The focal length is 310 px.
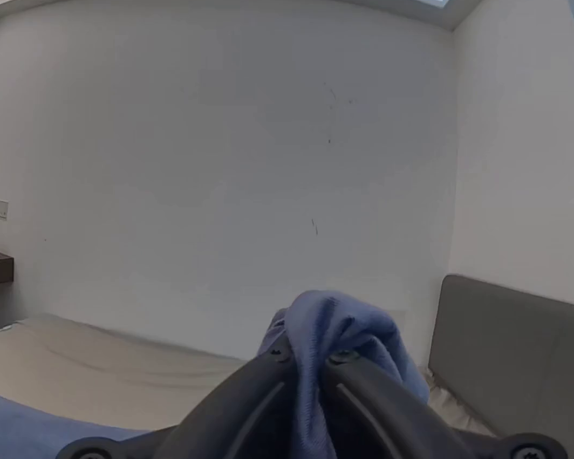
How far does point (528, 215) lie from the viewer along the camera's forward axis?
85.1 centimetres

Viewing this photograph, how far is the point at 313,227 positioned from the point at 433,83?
0.979 meters

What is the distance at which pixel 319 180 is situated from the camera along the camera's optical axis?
1337 millimetres

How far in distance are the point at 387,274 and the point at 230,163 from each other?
2.842 ft

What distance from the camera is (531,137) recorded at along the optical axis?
32.90 inches

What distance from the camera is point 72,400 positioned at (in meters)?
0.731

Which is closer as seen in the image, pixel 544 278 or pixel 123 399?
pixel 544 278

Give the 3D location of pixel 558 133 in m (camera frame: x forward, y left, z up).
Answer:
(0.698, -0.877, 0.298)

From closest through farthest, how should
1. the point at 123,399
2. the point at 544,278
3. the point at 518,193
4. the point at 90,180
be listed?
the point at 544,278, the point at 123,399, the point at 518,193, the point at 90,180

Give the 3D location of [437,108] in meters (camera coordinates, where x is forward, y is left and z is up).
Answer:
(1.351, -0.759, 0.611)

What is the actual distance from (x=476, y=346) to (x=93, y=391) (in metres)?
1.383

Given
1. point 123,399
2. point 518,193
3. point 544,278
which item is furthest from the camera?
point 518,193

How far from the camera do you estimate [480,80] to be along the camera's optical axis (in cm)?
113.5

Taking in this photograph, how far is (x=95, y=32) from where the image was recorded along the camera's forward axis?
1.291m

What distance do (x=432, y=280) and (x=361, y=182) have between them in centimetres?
59.0

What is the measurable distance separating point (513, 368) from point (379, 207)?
87.4 cm

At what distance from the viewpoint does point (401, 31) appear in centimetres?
134.1

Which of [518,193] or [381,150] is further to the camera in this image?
[381,150]

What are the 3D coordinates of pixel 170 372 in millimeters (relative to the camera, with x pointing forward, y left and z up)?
(1085, 464, -566)

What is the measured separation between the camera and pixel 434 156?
1352 mm

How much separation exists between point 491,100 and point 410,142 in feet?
1.452

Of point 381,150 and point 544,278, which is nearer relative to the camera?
point 544,278

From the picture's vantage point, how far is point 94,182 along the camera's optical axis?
130.6cm
